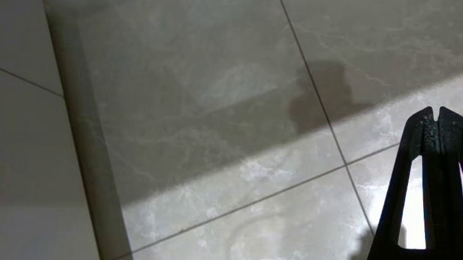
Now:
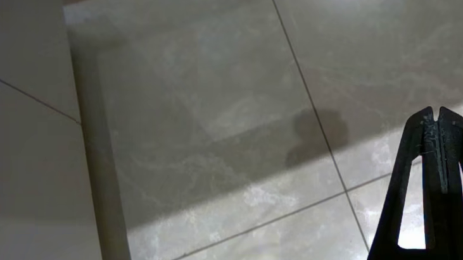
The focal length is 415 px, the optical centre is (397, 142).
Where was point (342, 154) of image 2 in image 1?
[341, 126]
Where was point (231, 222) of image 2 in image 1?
[228, 197]
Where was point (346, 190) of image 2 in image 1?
[345, 163]
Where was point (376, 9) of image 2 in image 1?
out of view
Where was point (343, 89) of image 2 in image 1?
[341, 56]
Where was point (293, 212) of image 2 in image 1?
[291, 186]
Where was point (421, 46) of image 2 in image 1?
[424, 8]
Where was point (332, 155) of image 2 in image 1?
[330, 127]
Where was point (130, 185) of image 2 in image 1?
[121, 159]
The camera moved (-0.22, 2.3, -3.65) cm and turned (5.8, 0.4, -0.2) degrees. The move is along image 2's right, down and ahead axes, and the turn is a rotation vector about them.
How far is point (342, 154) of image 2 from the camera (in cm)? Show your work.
Match in image 1: (341, 126)
Lens distortion: small
With the camera's turn undone = (341, 126) rotated by (-5.8, -0.4, 0.2) degrees = (338, 168)
Parallax in y = 168 − 154 = 14 px
Pixels from centre = 168 − 142 = 26 px
Depth = (focal length × move down − pixels from centre × move ahead) ÷ parallax = (415 × 2.3 − 26 × (-3.65)) ÷ 14 = (954.5 − (-94.9)) ÷ 14 = 1049.4 ÷ 14 = 75.0 cm
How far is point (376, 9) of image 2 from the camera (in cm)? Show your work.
Match in image 1: out of view, so can't triangulate
Depth ≈ 87.6 cm
